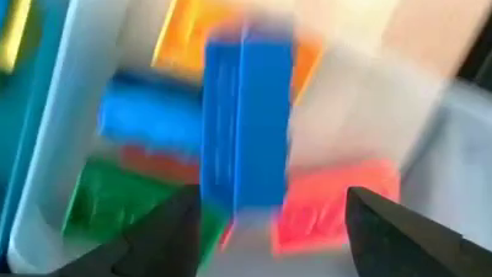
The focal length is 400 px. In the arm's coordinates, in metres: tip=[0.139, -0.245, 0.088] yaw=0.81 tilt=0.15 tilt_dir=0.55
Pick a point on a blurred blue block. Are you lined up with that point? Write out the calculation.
Blurred blue block: at (246, 120)
Where the gripper would land: (248, 166)
Offset right in the image ≈ -0.001 m
Offset up in the image ≈ 0.016 m
Image right, in the arm's axes = (cos(yaw), sin(yaw)) = (cos(0.81), sin(0.81)) = (0.689, 0.724)
Image up, in the arm's axes = (-sin(yaw), cos(yaw)) = (-0.724, 0.689)
Move = offset right · image right + offset up · image up = -0.001 · (0.689, 0.724) + 0.016 · (-0.724, 0.689) = (-0.012, 0.010) m
Target = tip + move = (0.139, -0.245) + (-0.012, 0.010) = (0.127, -0.235) m
Distance to move = √((-0.012)² + 0.010²) = 0.016 m
Lined up (within 0.02 m)? 0.016 < 0.02, so yes
